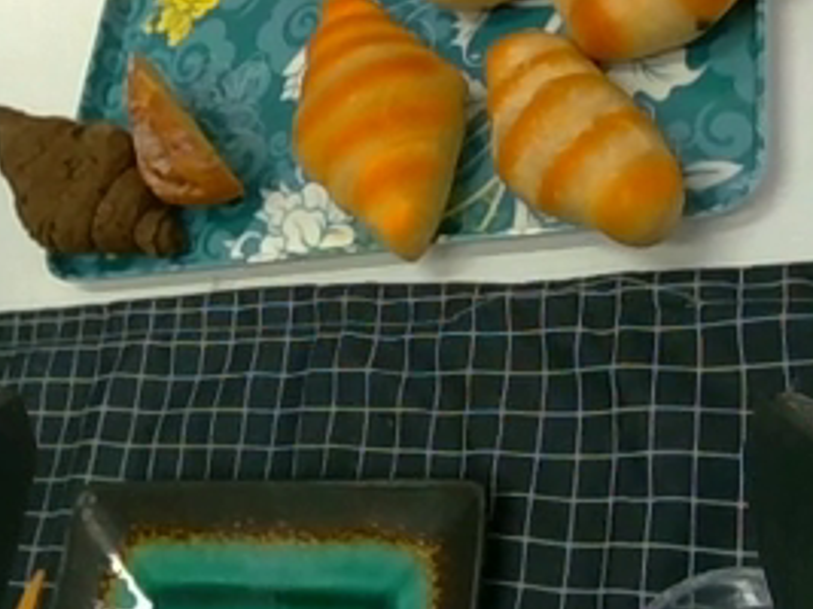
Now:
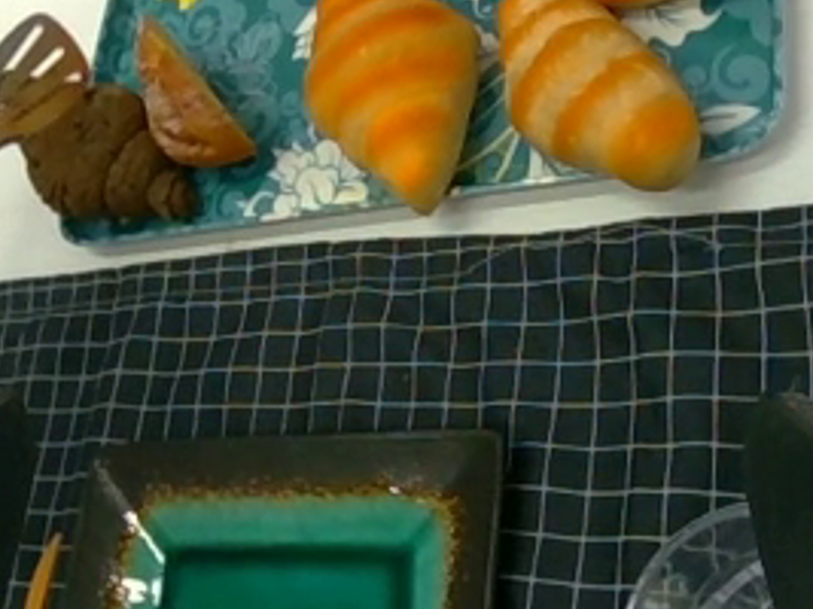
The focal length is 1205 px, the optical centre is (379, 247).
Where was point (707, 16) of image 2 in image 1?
[692, 71]
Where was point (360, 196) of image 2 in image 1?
[347, 240]
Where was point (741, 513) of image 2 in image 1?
[719, 578]
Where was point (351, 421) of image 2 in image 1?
[335, 466]
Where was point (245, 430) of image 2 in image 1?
[229, 472]
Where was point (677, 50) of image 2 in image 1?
[662, 104]
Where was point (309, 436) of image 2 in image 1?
[293, 481]
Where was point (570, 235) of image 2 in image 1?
[554, 287]
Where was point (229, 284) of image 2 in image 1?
[215, 324]
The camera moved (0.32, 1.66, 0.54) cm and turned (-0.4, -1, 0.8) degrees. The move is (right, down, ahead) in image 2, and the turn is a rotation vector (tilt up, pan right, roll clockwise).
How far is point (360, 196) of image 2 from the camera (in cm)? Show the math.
In image 1: (347, 240)
Lens distortion: small
With the camera's turn undone = (347, 240) rotated by (0.4, 1, -0.8) degrees = (368, 232)
Disparity in y = 232 - 196 = 36 px
Pixels from centre = 232 - 247 = -15 px
Depth = (focal length · move down - pixels from centre · move ahead) / disparity = (1205 · 1.66 - (-15) · 0.54) / 36 = (2000.3 - (-8.1)) / 36 = 2008.4 / 36 = 55.8 cm
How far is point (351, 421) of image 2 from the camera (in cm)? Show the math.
In image 1: (335, 466)
Lens distortion: small
With the camera's turn undone = (335, 466) rotated by (0.4, 1, -0.8) degrees = (359, 458)
Disparity in y = 458 - 421 = 37 px
Pixels from centre = 458 - 247 = 211 px
Depth = (focal length · move down - pixels from centre · move ahead) / disparity = (1205 · 1.66 - 211 · 0.54) / 37 = (2000.3 - 113.94) / 37 = 1886.36 / 37 = 51.0 cm
